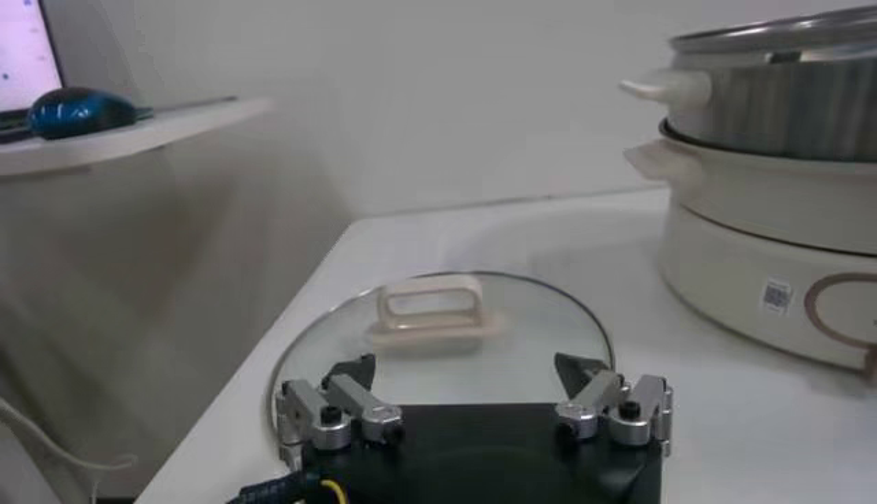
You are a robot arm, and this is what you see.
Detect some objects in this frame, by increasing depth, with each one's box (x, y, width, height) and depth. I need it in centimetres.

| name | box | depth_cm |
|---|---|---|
| glass pot lid | [670, 5, 207, 48] | 23.4 |
| stainless steel steamer pot | [621, 5, 256, 157] | 25.7 |
| white electric cooking pot | [623, 127, 254, 129] | 26.5 |
| glass pot lid | [269, 273, 345, 131] | 36.0 |
| blue computer mouse | [27, 88, 111, 52] | 37.5 |

